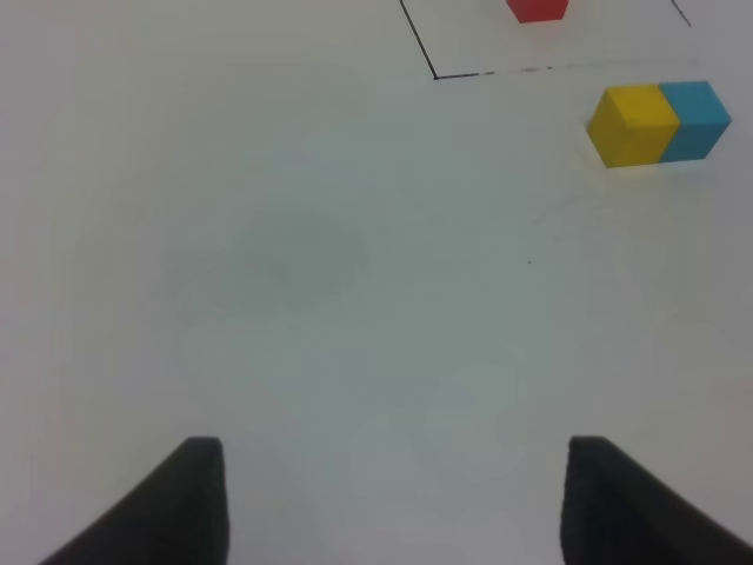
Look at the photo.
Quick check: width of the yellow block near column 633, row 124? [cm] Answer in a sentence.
It measures about 5.9 centimeters.
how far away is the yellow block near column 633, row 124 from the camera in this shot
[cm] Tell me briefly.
Roughly 45.9 centimeters.
